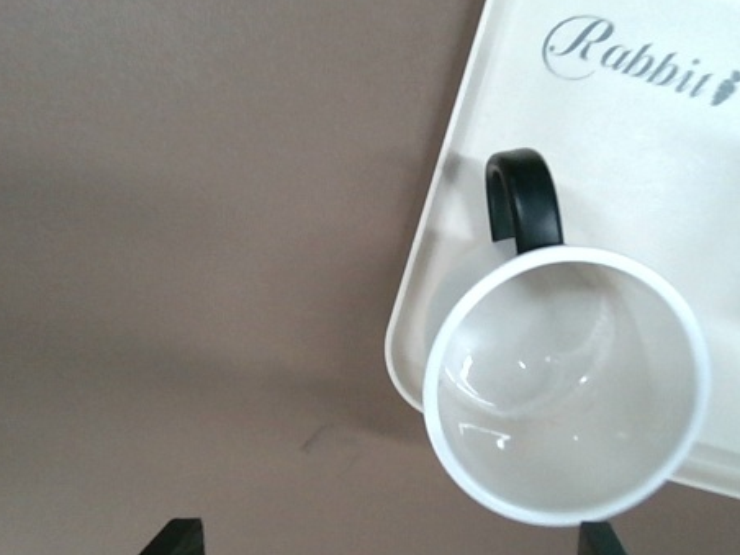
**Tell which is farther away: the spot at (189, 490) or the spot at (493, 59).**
The spot at (189, 490).

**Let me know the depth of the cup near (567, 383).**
Approx. 28.3 cm.

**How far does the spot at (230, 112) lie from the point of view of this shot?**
Approx. 27.6 cm.

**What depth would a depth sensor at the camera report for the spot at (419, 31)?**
Approx. 26.7 cm.

